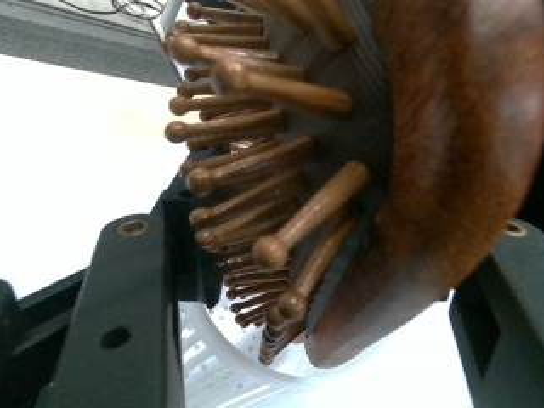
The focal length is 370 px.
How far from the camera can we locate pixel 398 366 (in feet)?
0.990

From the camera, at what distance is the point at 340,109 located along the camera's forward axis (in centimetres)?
6.5

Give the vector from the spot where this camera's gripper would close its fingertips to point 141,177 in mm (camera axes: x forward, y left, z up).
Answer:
(164, 102, 15)

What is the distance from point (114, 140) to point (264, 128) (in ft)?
0.748

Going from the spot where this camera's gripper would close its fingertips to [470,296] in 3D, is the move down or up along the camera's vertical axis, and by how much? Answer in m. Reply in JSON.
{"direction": "down", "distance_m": 0.024}

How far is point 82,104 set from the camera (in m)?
0.311

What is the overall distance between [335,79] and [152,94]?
0.346m

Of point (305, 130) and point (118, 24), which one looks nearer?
point (305, 130)

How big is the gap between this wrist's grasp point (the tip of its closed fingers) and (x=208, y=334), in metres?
0.063

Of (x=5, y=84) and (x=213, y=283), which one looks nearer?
(x=213, y=283)

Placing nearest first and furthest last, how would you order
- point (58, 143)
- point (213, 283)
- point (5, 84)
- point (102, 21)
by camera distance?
point (213, 283) < point (58, 143) < point (5, 84) < point (102, 21)

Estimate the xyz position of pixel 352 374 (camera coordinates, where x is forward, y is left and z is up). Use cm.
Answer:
(26.9, -5.9, -12.6)

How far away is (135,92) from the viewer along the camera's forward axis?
361 mm

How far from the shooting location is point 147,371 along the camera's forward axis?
5.1 cm

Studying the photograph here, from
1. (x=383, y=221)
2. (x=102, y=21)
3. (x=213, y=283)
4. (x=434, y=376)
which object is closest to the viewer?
(x=383, y=221)

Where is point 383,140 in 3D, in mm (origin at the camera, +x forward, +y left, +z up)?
(60, -18, 10)

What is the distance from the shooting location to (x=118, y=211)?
24.3cm

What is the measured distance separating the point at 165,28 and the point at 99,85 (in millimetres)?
1665

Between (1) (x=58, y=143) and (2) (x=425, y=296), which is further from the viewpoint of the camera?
(1) (x=58, y=143)

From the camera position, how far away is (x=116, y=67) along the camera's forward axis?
56.74 inches

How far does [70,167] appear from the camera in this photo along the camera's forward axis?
0.799ft

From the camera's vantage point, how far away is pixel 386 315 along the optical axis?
7.1cm

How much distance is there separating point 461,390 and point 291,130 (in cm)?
34.9

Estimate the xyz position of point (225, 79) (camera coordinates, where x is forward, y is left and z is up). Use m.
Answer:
(0.061, 0.008, 0.021)

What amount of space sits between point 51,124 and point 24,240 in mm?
119

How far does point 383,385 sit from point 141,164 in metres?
0.249

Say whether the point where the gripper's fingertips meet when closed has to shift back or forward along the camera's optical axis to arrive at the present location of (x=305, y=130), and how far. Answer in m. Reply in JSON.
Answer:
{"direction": "back", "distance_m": 0.028}
